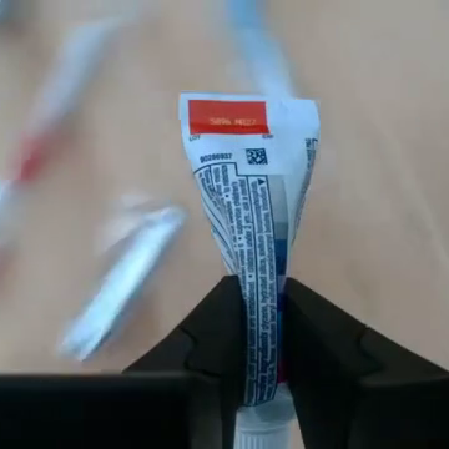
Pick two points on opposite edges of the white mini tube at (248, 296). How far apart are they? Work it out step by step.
Physical span ≈ 7.4 cm
Opposite edges: (248, 95), (248, 405)
Apparent span = 405 − 95 = 310 px
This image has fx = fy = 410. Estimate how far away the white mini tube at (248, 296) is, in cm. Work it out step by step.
Distance from the camera = focal length × physical span / apparent span = 410 × 7.4 / 310 = 9.8 cm
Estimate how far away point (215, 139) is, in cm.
9.6
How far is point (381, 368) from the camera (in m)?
0.059
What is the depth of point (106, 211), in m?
0.213
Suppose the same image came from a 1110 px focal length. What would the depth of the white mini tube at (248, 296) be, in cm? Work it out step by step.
Distance from the camera = focal length × physical span / apparent span = 1110 × 7.4 / 310 = 26.5 cm
